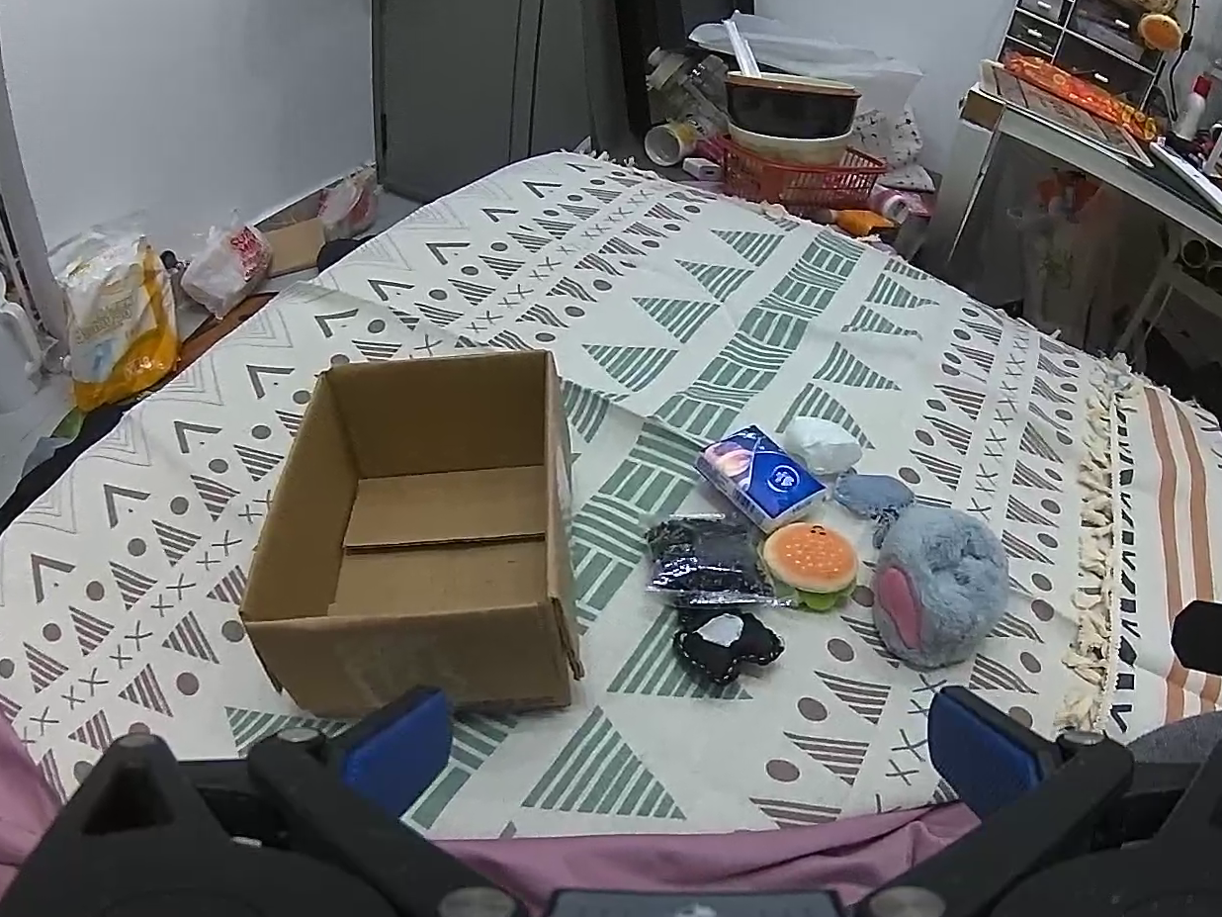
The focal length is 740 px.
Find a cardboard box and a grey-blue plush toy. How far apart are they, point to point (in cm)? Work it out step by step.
Cardboard box: at (412, 555), depth ≈ 43.6 cm
Grey-blue plush toy: at (939, 587), depth ≈ 40.4 cm
Difference across the image ≈ 31.6 cm
Depth difference = 43.6 − 40.4 = 3.2 cm
Straight-line distance = √(difference across the image² + depth difference²) = √(31.6² + 3.2²) = 31.8 cm
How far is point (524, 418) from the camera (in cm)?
46.4
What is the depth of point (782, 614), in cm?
44.3
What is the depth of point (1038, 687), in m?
0.42
